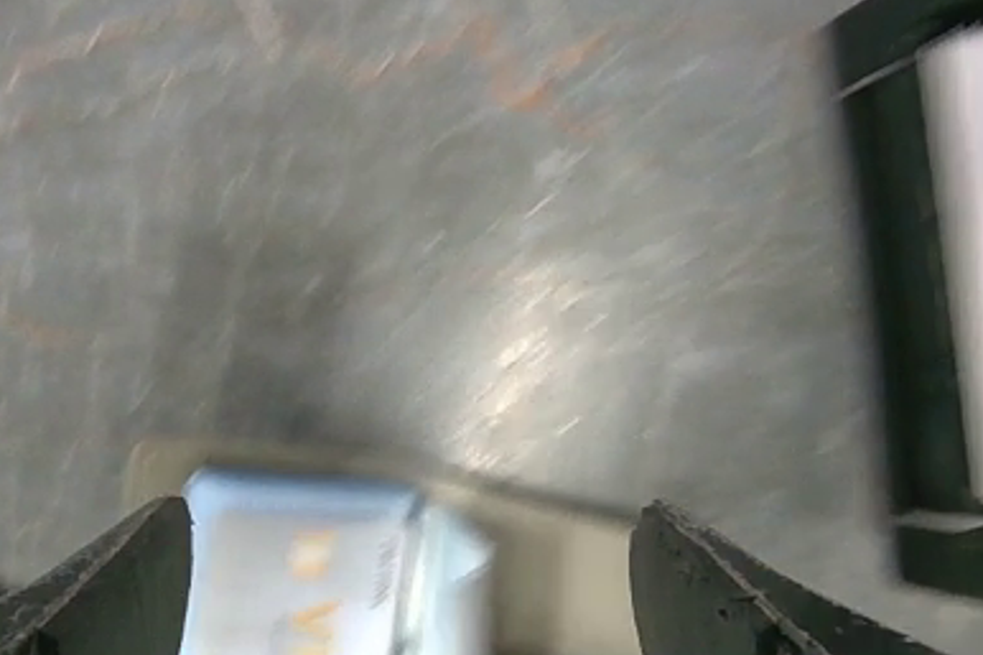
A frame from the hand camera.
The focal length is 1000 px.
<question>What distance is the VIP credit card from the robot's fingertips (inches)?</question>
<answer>The gap is 4.8 inches.</answer>
